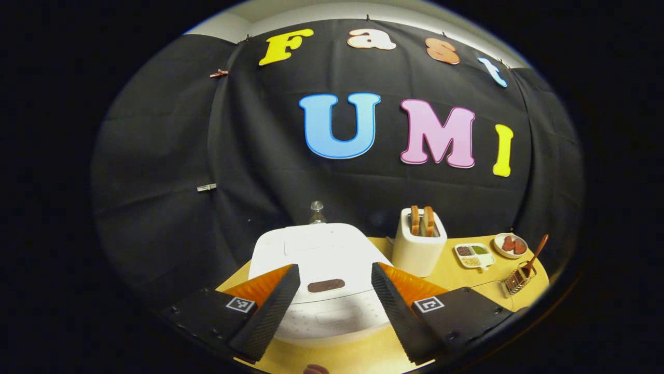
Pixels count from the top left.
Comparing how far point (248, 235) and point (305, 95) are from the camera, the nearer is point (305, 95).
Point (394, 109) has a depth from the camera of 54.3 cm.
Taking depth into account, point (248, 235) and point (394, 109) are 101.3 cm apart.
